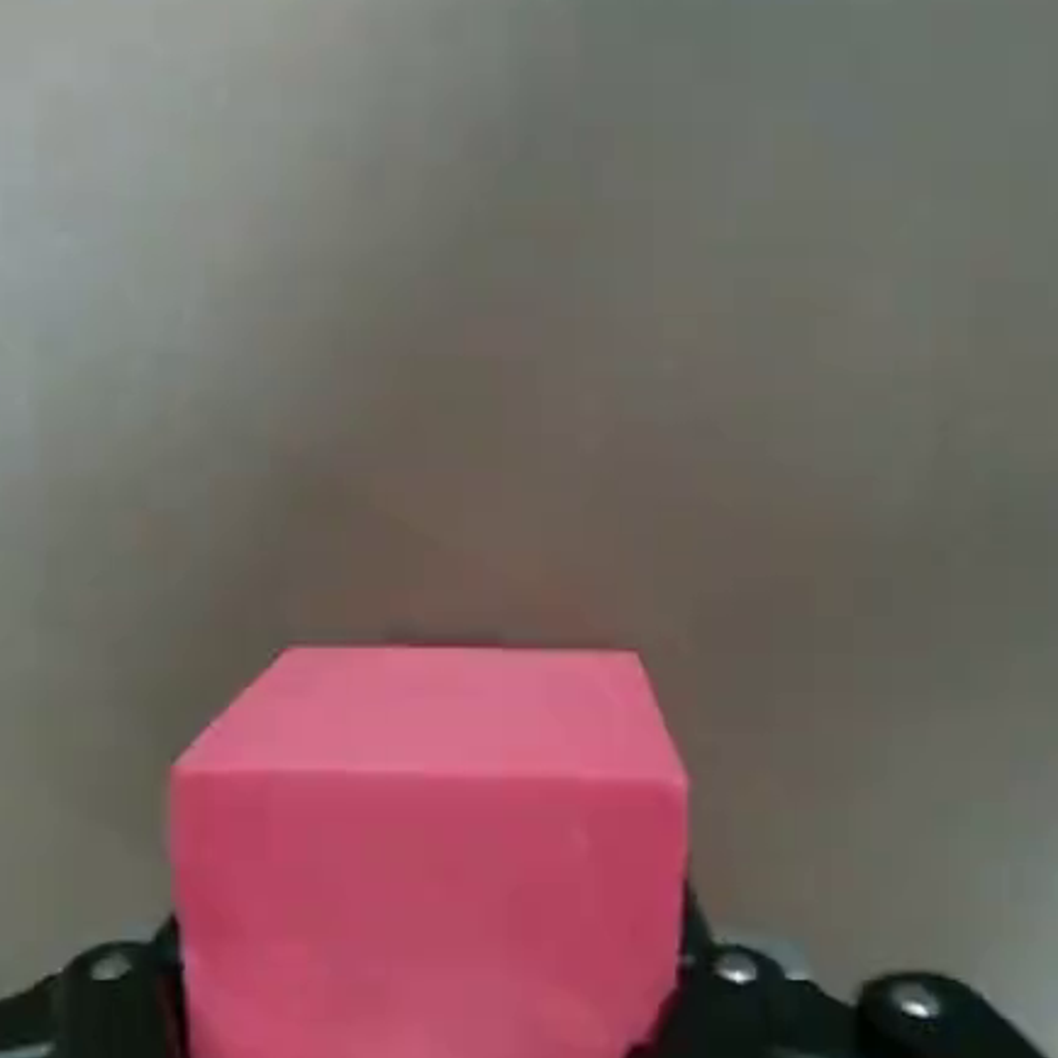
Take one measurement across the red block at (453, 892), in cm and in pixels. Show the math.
True size ≈ 5.5 cm
Opposite edges: (176, 892), (678, 892)
Apparent size = 678 - 176 = 502 px
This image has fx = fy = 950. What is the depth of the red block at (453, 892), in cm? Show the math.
Distance = focal length * true size / apparent size = 950 * 5.5 / 502 = 10.4 cm
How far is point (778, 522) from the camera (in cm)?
15.6
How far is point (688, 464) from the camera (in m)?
0.156
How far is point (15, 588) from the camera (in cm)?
17.1
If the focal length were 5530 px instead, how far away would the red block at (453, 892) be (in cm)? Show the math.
Distance = focal length * true size / apparent size = 5530 * 5.5 / 502 = 60.6 cm
